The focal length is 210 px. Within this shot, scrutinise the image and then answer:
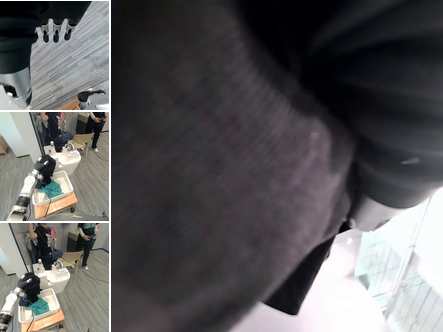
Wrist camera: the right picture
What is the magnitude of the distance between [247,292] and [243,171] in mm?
42

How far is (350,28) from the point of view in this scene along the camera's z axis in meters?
0.048

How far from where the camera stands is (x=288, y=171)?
0.216 ft

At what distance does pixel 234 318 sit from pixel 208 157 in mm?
60

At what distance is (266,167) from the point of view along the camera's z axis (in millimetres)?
63

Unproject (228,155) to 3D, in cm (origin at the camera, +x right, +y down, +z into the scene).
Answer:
(-1.3, -0.3, 5.9)

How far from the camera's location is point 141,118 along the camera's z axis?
55 mm

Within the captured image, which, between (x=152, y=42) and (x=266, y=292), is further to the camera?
(x=266, y=292)

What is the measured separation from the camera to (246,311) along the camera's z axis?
2.95 inches

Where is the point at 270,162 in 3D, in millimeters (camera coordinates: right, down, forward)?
(-2, -1, 63)

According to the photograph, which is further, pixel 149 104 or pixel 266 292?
pixel 266 292

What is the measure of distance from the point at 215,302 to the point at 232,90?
63 millimetres

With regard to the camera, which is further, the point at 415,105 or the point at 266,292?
the point at 266,292

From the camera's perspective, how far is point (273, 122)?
61 mm

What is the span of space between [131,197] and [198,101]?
0.029 m

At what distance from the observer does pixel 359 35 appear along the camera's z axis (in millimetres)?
49

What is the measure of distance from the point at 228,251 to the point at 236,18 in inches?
2.47

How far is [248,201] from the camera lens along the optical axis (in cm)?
6.5

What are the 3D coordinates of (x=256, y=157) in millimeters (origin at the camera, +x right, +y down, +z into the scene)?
(-6, -2, 62)

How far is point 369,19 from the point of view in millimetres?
46
